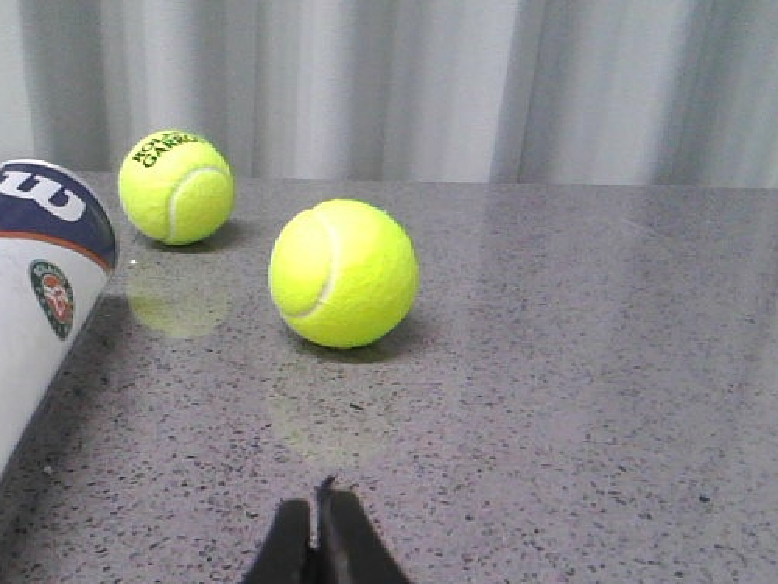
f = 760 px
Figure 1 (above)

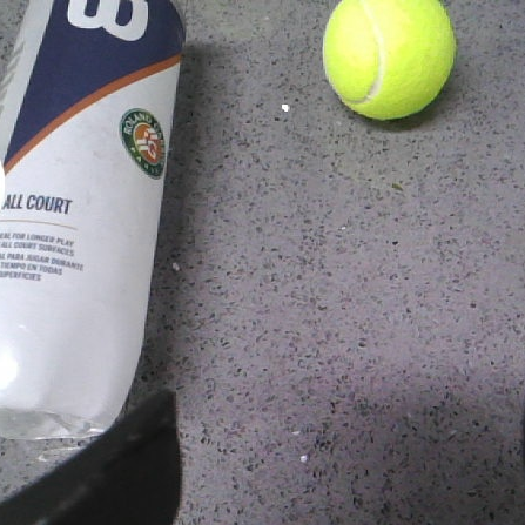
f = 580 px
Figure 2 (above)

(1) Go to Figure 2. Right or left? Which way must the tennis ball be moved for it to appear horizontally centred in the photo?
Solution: left
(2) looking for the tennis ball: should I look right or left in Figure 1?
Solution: left
